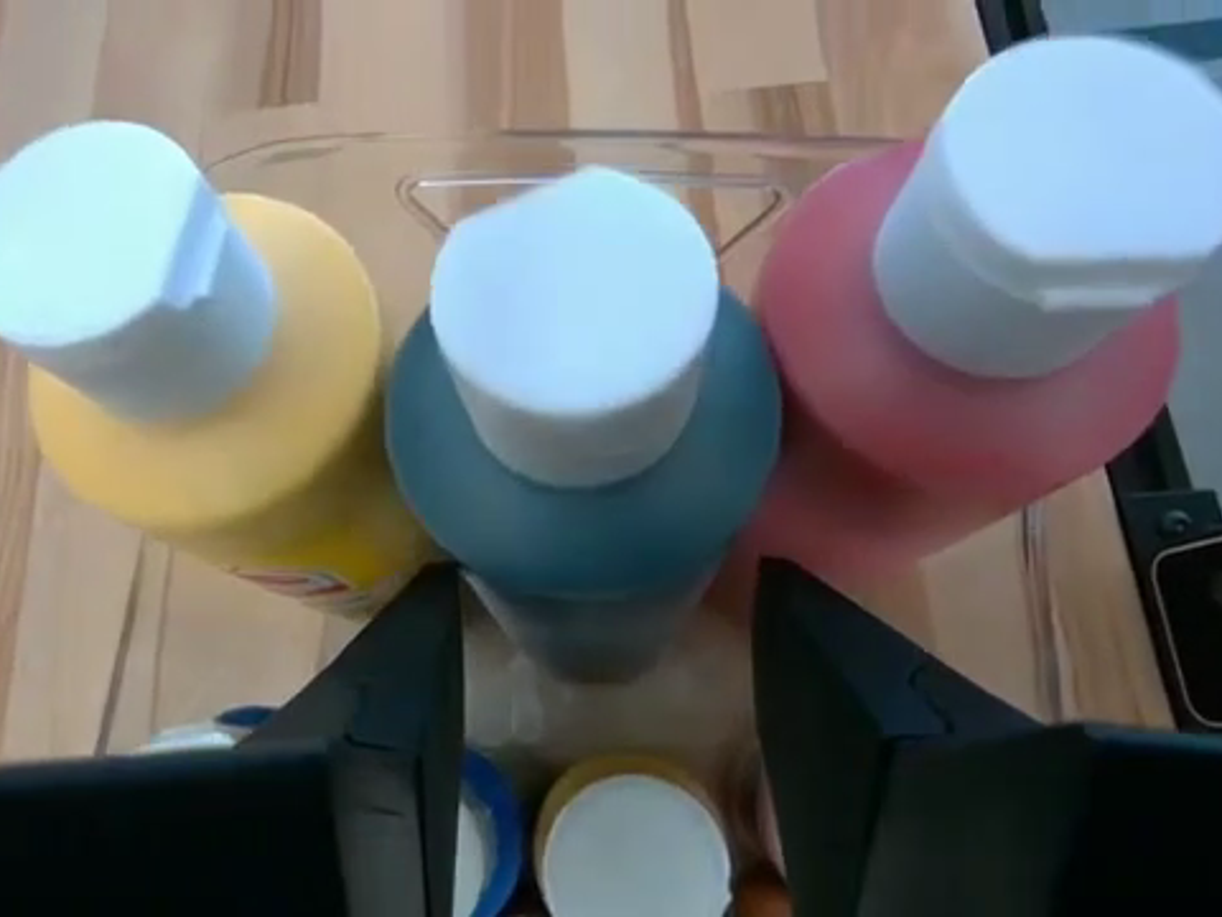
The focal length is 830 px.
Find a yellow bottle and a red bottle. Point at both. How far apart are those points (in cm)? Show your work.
Yellow bottle: at (199, 383), depth: about 9.5 cm
Red bottle: at (1001, 332), depth: about 8.3 cm
Difference across the image: about 8.6 cm
Depth difference = 9.5 - 8.3 = 1.2 cm
Total distance = sqrt(difference across the image^2 + depth difference^2) = sqrt(8.6^2 + 1.2^2) = 8.7 cm
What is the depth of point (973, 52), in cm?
28.1
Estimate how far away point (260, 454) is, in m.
0.103
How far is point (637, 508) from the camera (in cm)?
9.1
